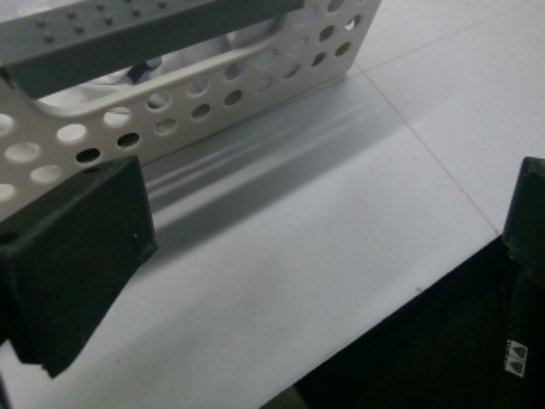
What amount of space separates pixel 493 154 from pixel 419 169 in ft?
0.143

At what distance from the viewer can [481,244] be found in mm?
160

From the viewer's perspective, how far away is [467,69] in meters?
0.205

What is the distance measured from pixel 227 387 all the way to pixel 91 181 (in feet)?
0.295

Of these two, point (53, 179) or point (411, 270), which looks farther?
point (411, 270)

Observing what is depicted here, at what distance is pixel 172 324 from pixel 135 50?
9.4 cm

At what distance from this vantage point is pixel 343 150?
176 millimetres

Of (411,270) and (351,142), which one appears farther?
(351,142)

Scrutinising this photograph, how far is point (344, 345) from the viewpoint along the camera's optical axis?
13.9cm

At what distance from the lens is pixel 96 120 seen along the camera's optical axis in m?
0.124

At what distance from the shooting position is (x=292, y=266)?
5.92 inches

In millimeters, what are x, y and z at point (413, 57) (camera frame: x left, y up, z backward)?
(-81, 85, -206)

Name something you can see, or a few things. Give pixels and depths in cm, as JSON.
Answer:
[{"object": "grey handle strip", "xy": [128, 28], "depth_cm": 8.5}]

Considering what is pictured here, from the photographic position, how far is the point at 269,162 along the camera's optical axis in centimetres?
17.0

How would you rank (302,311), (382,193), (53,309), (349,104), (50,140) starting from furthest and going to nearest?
(349,104), (382,193), (302,311), (50,140), (53,309)

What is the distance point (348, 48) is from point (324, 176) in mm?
62

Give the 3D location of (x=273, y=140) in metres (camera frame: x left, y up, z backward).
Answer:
(-0.001, 0.030, -0.176)

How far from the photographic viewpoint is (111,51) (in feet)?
0.289
